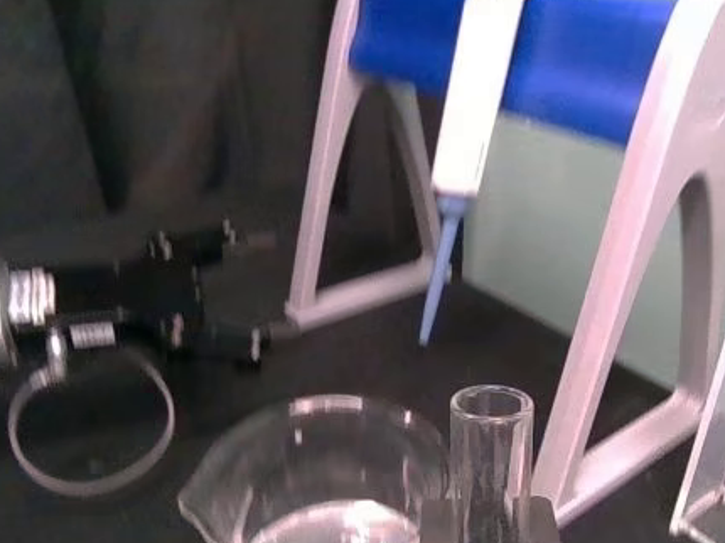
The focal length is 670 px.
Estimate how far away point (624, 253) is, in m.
0.315
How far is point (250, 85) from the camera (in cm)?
79.6
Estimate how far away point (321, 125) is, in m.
0.514
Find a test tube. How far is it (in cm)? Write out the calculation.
Location: (483, 498)
Edges: (456, 520), (526, 520)
Apparent span = 526 - 456 = 70 px
Physical span ≈ 1.5 cm
Depth = focal length × physical span / apparent span = 670 × 1.5 / 70 = 14.4 cm
